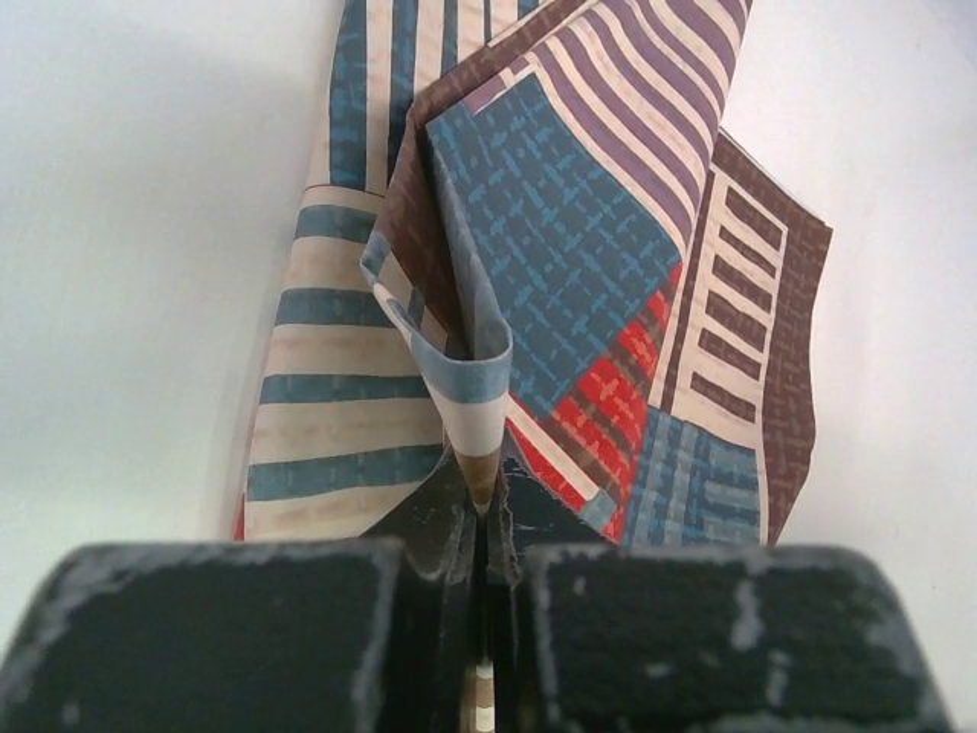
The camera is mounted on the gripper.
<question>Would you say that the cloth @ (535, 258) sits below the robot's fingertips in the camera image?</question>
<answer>No.</answer>
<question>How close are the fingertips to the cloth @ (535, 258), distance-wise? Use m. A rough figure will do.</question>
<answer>Straight-line range from the fingertips to the cloth @ (535, 258): 0.09 m.</answer>
